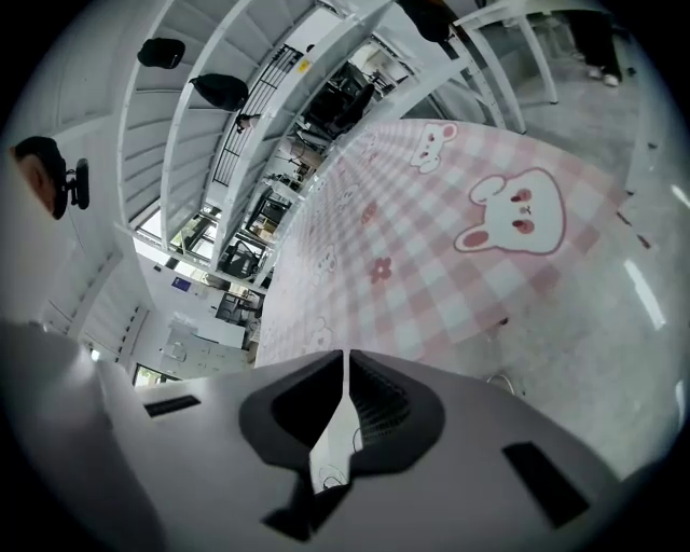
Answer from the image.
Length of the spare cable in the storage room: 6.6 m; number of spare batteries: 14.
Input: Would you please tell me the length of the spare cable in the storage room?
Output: The spare cable in the storage room is 6.6 m long.
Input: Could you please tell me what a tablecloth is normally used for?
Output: Covering and protecting a table.
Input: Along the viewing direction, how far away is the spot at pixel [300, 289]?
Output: 364 mm
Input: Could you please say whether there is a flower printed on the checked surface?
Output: Yes, there is a flower printed on it.
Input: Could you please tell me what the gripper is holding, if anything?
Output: The gripper does not appear to be holding anything.
